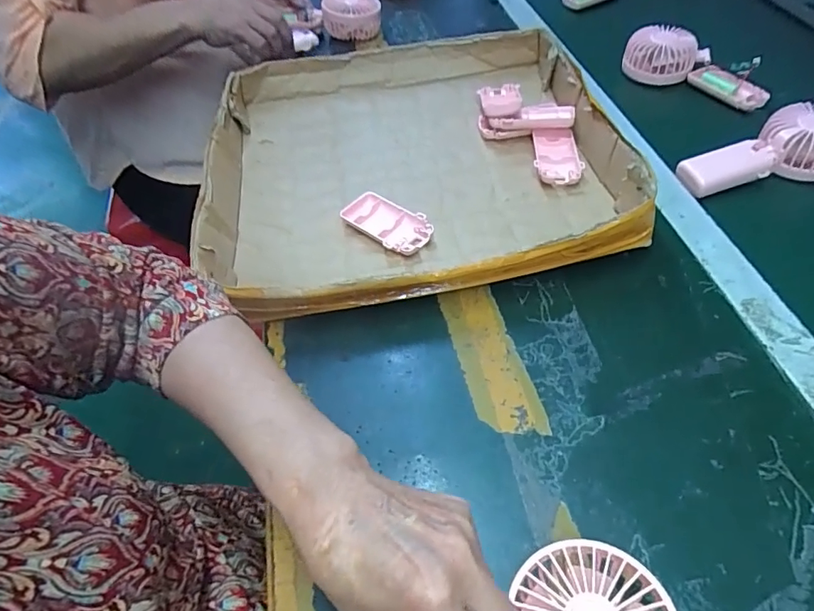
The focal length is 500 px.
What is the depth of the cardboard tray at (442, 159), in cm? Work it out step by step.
Endpoints: (190, 255), (655, 179)
Real span ≈ 50.0 cm
Span in pixels = √((655 − 190)² + (255 − 179)²) = 471 px
Depth = focal length × real span ÷ span in pixels = 500 × 50.0 ÷ 471 = 53.1 cm
